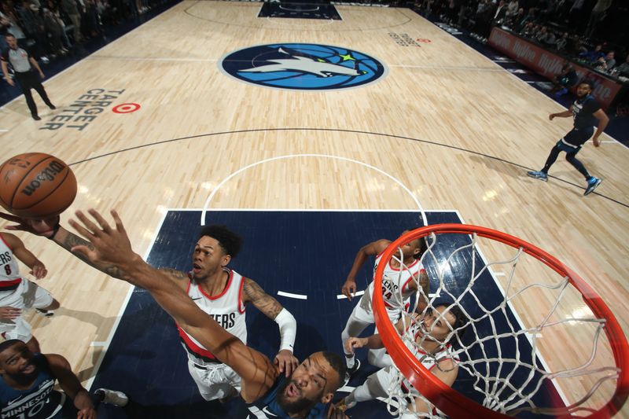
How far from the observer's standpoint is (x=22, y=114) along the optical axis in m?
7.25

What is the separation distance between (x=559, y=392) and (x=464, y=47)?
46.5 feet

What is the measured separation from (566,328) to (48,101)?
32.7ft

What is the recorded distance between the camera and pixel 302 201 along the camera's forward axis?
217 inches

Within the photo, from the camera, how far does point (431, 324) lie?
254 cm

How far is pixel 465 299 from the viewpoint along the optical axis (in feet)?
13.6

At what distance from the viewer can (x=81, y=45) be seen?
11312mm

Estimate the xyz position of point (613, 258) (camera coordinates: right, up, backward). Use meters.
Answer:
(4.29, -0.70, -4.88)

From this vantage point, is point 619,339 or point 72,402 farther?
point 72,402

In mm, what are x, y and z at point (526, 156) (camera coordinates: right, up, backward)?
(4402, 1094, -7066)

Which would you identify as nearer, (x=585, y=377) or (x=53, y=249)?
(x=585, y=377)

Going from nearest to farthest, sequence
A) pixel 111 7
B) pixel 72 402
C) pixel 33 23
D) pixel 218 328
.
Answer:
1. pixel 218 328
2. pixel 72 402
3. pixel 33 23
4. pixel 111 7

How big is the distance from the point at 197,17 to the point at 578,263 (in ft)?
56.2

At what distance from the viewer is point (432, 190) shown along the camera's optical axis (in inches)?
233

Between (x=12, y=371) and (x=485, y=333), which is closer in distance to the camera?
(x=12, y=371)

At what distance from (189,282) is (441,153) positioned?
594 centimetres

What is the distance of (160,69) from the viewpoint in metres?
9.99

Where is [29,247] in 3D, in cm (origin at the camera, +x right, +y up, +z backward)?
(-374, -50, -447)

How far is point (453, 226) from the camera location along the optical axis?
2.51 metres

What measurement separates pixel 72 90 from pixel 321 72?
6696mm

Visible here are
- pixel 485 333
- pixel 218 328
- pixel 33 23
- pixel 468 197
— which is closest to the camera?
pixel 218 328

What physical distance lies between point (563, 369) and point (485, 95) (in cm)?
830

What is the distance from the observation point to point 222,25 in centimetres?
1480
